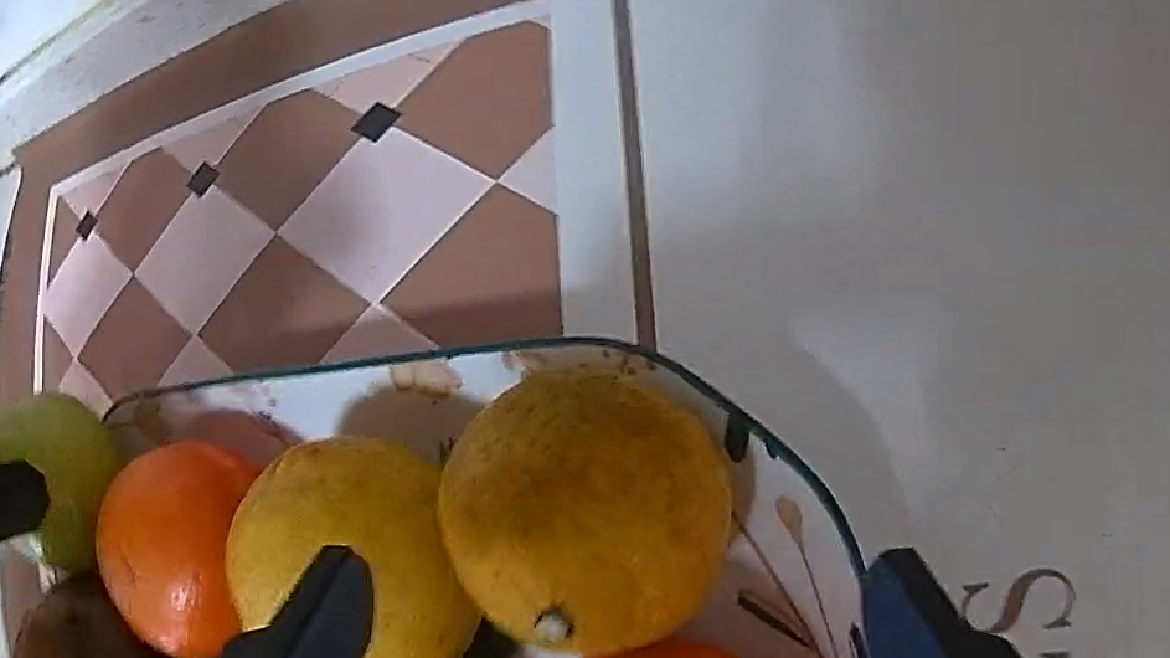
Query: If your gaze crosses the photo side to side and lands on the yellow fruit at x=356, y=494 earlier than the speckled yellow citrus, which edge is it heading toward, right or left?
Result: Right
Query: Sweeping the yellow fruit at x=356, y=494 away from the speckled yellow citrus means moving it which way in the image, left or right?
Result: Left
